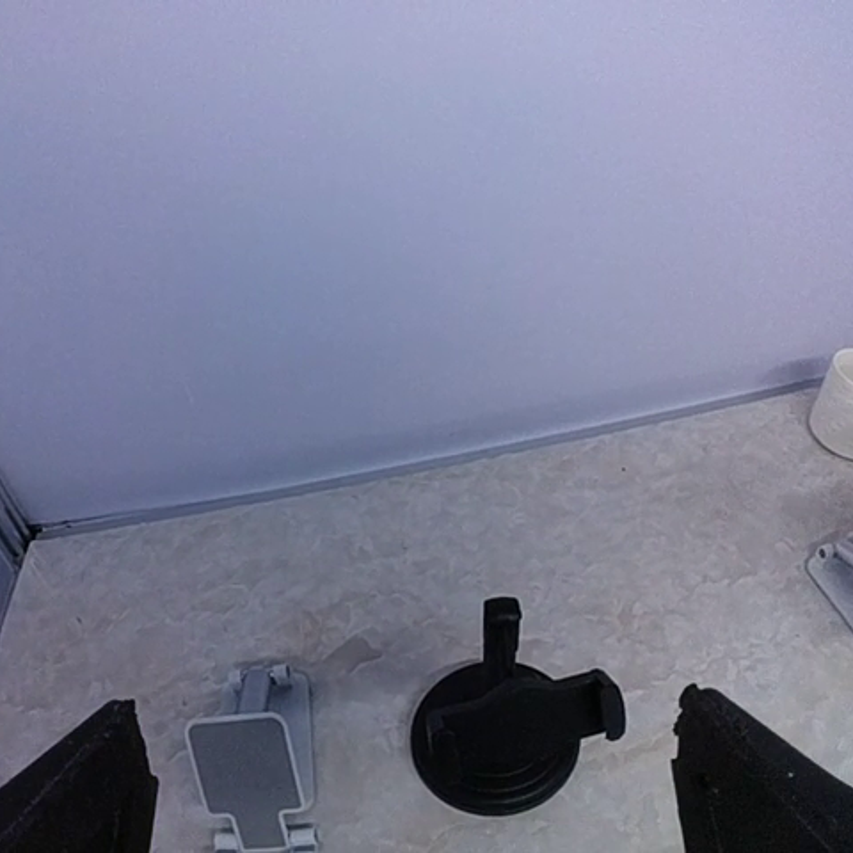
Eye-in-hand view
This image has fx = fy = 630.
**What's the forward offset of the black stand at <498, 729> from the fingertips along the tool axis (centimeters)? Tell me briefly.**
Roughly 8.9 cm ahead of the tips.

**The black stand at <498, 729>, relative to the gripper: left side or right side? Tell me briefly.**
Right!

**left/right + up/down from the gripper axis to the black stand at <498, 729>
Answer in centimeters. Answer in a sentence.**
Shift 3.7 cm right and 12.0 cm down.

